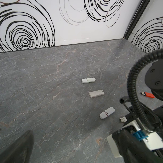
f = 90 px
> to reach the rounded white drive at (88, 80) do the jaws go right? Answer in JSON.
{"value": true}
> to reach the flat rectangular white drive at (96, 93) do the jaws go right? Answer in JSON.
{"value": true}
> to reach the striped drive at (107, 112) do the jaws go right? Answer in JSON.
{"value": true}
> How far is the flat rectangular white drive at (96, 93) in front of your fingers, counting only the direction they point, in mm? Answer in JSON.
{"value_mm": 215}
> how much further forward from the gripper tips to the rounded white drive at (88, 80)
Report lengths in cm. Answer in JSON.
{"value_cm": 26.5}
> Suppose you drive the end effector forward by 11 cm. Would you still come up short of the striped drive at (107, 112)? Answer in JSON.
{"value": true}
